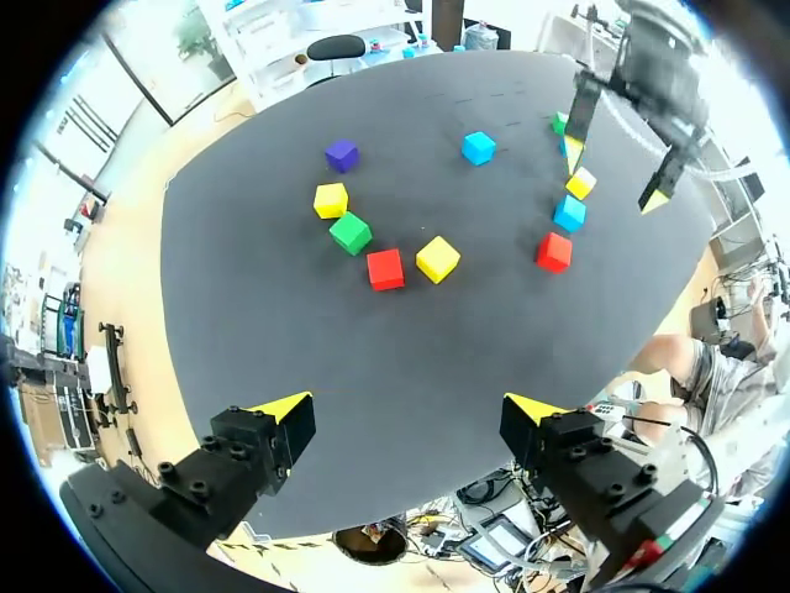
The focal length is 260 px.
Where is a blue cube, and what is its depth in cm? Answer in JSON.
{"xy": [478, 148], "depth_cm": 27.3}
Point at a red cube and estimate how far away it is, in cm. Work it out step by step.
Location: (385, 268)
Endpoints: (369, 273), (401, 267)
Size in pixels = √((401 − 369)² + (273 − 267)²) = 33 px
Actual size ≈ 3.0 cm
Depth = focal length × actual size ÷ size in pixels = 260 × 3.0 ÷ 33 = 23.6 cm
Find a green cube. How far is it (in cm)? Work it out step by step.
Location: (349, 231)
Endpoints: (340, 244), (363, 221)
Size in pixels = √((363 − 340)² + (244 − 221)²) = 33 px
Actual size ≈ 3.2 cm
Depth = focal length × actual size ÷ size in pixels = 260 × 3.2 ÷ 33 = 25.2 cm
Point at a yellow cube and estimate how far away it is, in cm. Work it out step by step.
Location: (437, 258)
Endpoints: (424, 246), (450, 272)
Size in pixels = √((450 − 424)² + (272 − 246)²) = 37 px
Actual size ≈ 3.4 cm
Depth = focal length × actual size ÷ size in pixels = 260 × 3.4 ÷ 37 = 23.9 cm
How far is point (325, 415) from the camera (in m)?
0.24
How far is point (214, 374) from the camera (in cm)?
25.1
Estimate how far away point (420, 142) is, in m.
0.31
